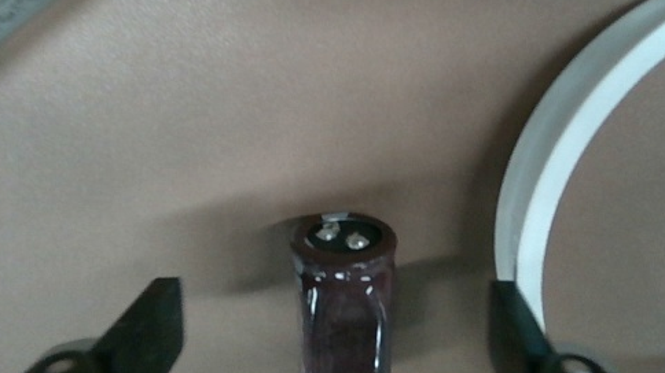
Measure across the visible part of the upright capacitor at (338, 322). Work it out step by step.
Actual size ≈ 2.4 cm
Endpoints: (301, 322), (388, 322)
Size in the image = 388 − 301 = 87 px
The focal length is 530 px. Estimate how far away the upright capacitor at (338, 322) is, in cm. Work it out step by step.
Distance from the camera = focal length × actual size ÷ size in the image = 530 × 2.4 ÷ 87 = 14.6 cm
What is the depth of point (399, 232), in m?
0.165
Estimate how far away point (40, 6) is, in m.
0.143
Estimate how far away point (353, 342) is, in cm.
14.6
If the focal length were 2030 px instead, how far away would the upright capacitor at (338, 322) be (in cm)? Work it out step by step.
Distance from the camera = focal length × actual size ÷ size in the image = 2030 × 2.4 ÷ 87 = 56.0 cm
